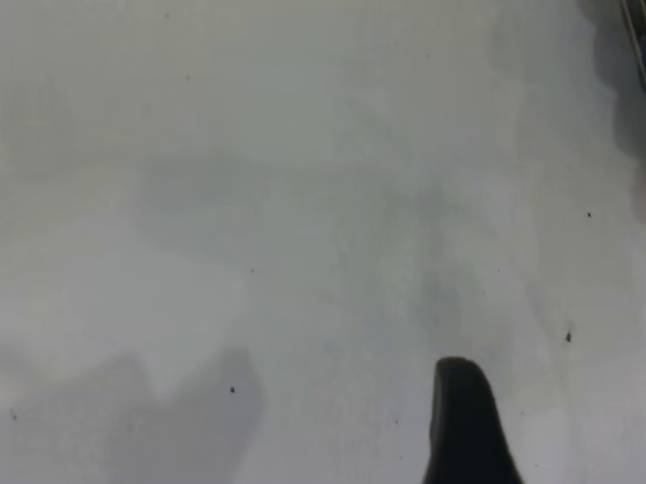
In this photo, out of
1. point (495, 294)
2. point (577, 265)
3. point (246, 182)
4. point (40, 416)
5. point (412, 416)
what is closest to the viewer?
point (40, 416)

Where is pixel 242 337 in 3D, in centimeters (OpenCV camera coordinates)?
(-2.4, 2.8, 21.0)

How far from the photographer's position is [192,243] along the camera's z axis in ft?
0.670

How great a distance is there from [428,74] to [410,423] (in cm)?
13.7

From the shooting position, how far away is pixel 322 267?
0.765 feet

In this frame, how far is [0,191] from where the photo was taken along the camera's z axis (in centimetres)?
17.3

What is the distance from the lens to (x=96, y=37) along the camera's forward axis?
19.7 centimetres

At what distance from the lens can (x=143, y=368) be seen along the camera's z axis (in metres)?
0.189

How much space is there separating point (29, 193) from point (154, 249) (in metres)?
0.035

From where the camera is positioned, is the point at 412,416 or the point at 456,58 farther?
the point at 456,58

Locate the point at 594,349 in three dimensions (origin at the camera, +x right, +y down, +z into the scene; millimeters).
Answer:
(127, 50, 330)

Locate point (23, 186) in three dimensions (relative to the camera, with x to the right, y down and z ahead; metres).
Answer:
(-0.074, -0.014, 0.177)

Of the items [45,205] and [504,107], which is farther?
[504,107]

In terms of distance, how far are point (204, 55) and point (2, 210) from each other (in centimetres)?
7.8

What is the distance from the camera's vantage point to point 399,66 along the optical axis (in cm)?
27.4

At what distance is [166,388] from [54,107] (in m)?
0.080

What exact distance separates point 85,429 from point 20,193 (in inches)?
2.40

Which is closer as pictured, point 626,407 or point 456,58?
point 456,58

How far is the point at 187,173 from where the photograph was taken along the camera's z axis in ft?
0.679

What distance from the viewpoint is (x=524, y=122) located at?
12.66 inches

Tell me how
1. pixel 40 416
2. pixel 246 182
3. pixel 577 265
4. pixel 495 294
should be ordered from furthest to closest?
pixel 577 265 → pixel 495 294 → pixel 246 182 → pixel 40 416

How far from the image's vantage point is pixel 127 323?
188 millimetres

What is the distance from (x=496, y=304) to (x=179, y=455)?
0.150 metres
